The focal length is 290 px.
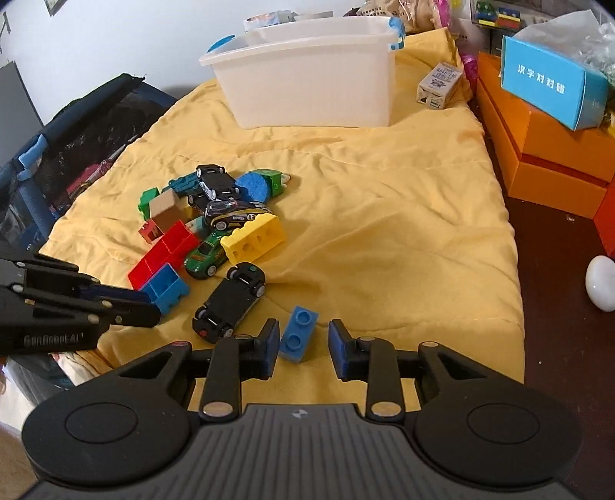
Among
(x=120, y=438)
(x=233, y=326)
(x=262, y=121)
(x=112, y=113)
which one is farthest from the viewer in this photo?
(x=112, y=113)

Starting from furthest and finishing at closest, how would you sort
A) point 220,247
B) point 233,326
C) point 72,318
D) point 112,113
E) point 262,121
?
point 112,113 → point 262,121 → point 220,247 → point 233,326 → point 72,318

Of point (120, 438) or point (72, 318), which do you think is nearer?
point (120, 438)

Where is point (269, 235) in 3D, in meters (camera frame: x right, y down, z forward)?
(-0.030, -0.020, 0.237)

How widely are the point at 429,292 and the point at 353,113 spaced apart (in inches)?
10.82

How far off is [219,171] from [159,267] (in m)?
0.125

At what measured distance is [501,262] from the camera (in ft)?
0.594

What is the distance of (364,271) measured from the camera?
0.680 feet

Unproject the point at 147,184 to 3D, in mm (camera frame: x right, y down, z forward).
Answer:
(-234, -111, 369)

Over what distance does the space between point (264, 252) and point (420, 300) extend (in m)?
0.131

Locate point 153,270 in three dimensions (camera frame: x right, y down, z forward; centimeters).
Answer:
(-13.2, 1.0, 22.5)

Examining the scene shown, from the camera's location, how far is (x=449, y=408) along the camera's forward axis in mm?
52

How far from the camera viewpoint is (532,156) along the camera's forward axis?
204mm

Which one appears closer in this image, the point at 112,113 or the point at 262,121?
the point at 262,121

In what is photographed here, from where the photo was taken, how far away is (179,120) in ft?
1.637

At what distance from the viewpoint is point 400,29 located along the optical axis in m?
0.252

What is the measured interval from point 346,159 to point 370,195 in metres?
0.071

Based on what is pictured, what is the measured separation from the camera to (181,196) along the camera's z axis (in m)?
0.332

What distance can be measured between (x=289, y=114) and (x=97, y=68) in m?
1.317

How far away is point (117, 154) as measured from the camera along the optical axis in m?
0.879

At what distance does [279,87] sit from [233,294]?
11.71 inches

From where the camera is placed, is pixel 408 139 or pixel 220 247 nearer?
pixel 220 247

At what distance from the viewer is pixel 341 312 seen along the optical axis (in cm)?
19.0
